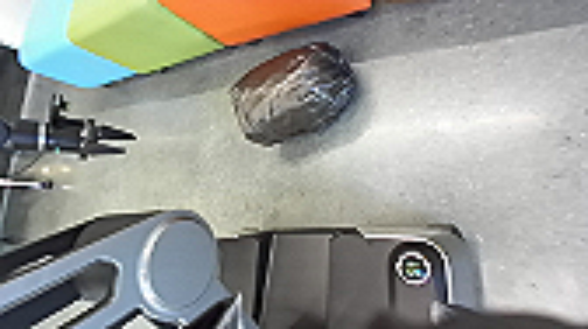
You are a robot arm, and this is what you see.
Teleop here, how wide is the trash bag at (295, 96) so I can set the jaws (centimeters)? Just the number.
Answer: 22.7
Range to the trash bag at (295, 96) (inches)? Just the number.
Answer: 33.5
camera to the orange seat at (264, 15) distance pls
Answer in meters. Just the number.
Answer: 0.984
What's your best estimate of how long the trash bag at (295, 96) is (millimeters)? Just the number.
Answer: 348
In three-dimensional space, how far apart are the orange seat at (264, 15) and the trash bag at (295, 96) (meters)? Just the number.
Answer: 0.326
